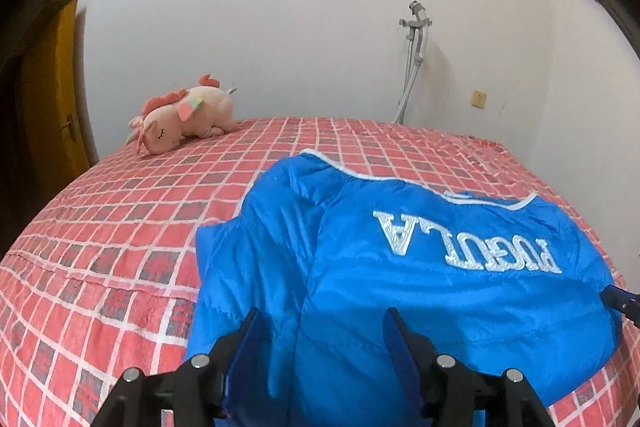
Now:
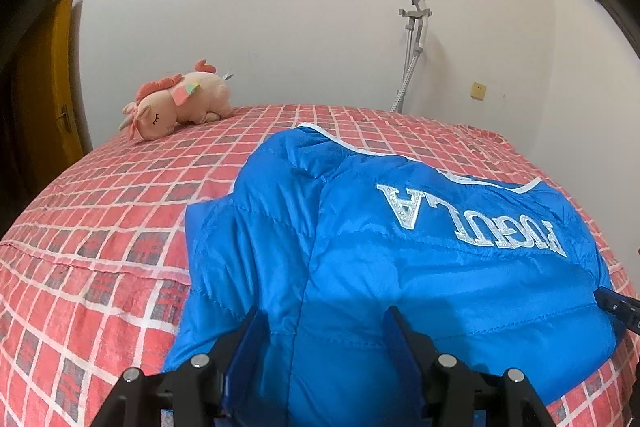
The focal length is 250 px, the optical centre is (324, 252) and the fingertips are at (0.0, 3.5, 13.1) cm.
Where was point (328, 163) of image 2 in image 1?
[328, 190]
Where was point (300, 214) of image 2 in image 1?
[300, 239]
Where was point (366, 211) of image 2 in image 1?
[362, 238]
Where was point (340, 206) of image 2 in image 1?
[338, 233]
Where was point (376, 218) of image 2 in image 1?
[371, 244]
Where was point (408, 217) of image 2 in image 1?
[401, 243]
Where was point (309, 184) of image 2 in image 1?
[309, 211]
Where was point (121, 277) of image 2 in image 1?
[135, 295]
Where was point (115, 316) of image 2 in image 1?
[131, 332]
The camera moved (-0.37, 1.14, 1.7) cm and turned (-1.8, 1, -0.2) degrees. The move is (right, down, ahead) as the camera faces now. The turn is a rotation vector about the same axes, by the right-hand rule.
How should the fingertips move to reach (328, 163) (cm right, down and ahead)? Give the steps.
Match in image 1: (328, 190)
Lens distortion: too large to triangulate
Depth by eye ≈ 20.1 cm
Right of the camera ≈ 0.4 cm
Down from the camera ≈ -7.5 cm
Offset = (right, down, depth) - fingertips = (0.4, -7.5, 20.1) - (0.0, 3.5, 13.1) = (0.4, -11.0, 7.0) cm
Between the fingers? no
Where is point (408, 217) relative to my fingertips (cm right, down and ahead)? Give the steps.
Match in image 1: (401, 243)
Lens distortion: too large to triangulate
Depth by eye ≈ 15.9 cm
Right of the camera ≈ 5.7 cm
Down from the camera ≈ -2.4 cm
Offset = (right, down, depth) - fingertips = (5.7, -2.4, 15.9) - (0.0, 3.5, 13.1) = (5.7, -5.9, 2.8) cm
Between the fingers? no
